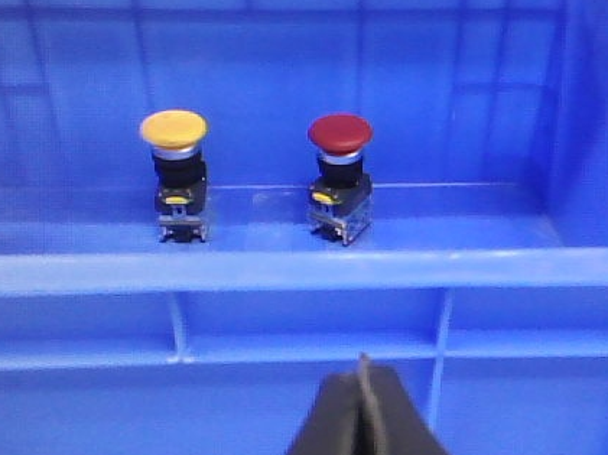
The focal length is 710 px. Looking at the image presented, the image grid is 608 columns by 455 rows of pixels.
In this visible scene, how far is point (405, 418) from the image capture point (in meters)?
0.09

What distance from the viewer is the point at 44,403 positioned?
0.20m

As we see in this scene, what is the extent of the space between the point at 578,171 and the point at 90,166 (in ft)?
1.07

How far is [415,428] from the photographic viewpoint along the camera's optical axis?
0.299 feet

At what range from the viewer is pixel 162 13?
0.45 metres

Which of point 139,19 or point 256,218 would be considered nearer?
point 139,19

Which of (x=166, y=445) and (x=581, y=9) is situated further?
(x=581, y=9)

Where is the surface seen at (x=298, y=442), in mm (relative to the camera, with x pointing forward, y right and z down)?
(90, -1, 27)

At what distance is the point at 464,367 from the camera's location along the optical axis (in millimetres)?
196

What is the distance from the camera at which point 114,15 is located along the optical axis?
0.45 m

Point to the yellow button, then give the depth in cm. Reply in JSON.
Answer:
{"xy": [174, 130], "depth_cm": 42.8}

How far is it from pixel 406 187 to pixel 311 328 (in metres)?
0.34

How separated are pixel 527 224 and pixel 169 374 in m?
0.34

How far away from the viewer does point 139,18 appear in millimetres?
448

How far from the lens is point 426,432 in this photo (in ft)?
0.29

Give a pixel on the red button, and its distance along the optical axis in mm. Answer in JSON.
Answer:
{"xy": [338, 133], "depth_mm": 427}

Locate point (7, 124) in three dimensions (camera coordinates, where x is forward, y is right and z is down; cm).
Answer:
(48.9, -19.6, -6.8)

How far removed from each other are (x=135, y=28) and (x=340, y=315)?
0.32 metres

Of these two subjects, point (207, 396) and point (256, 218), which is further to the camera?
point (256, 218)
